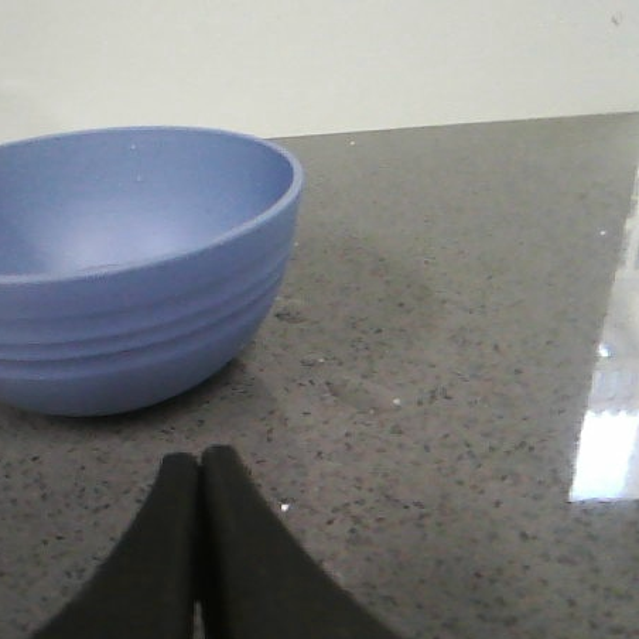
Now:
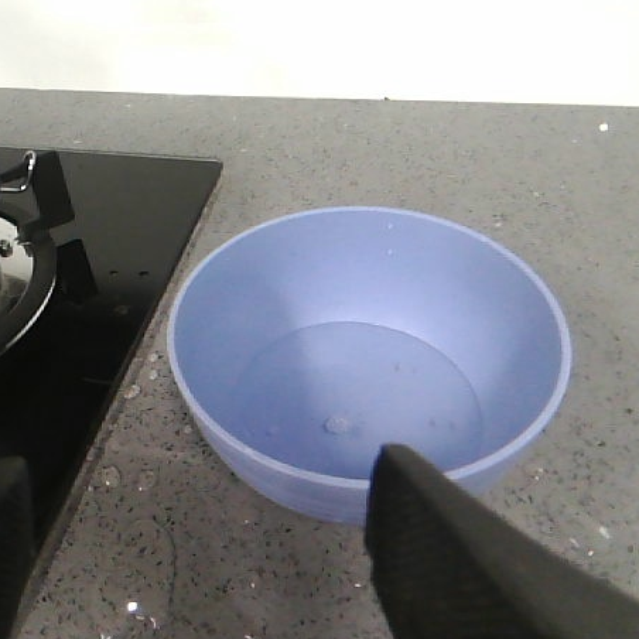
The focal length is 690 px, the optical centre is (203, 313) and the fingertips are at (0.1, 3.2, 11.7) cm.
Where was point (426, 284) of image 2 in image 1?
[175, 194]
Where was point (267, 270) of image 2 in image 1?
out of view
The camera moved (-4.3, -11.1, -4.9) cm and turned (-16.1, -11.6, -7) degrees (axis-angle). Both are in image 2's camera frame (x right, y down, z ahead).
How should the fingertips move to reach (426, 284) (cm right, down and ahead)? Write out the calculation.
Match in image 1: (175, 194)
Lens distortion: small
With the camera's turn undone = (175, 194) rotated by (16.1, 11.6, 7) degrees = (350, -19)
Disparity in y = -19 - 284 = -303 px
Pixels from centre = -19 - 313 = -332 px
Depth = (focal length * move down - pixels from centre * move ahead) / disparity = (690 * (-11.1) - (-332) * (-4.9)) / (-303) = (-7659 - 1626.8) / (-303) = -9285.8 / (-303) = 30.6 cm
Right of the camera = (x - centre x) * depth / focal length = (426 - 203) * 30.6 / 690 = 9.9 cm
Down from the camera = (y - centre y) * depth / focal length = (284 - 313) * 30.6 / 690 = -1.3 cm
Offset = (right, down, depth) - fingertips = (9.9, -1.3, 30.6) - (0.1, 3.2, 11.7) = (9.8, -4.5, 18.9) cm
Between the fingers? no
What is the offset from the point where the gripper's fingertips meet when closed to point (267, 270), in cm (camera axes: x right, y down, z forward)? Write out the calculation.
Match in image 1: out of view, so can't triangulate
Estimated depth ~ 31.8 cm
Right of the camera = (x - centre x) * depth / focal length = (267 - 203) * 31.8 / 690 = 2.9 cm
Down from the camera = (y - centre y) * depth / focal length = (270 - 313) * 31.8 / 690 = -2.0 cm
Offset = (right, down, depth) - fingertips = (2.9, -2.0, 31.8) - (0.1, 3.2, 11.7) = (2.8, -5.2, 20.1) cm
Between the fingers? no
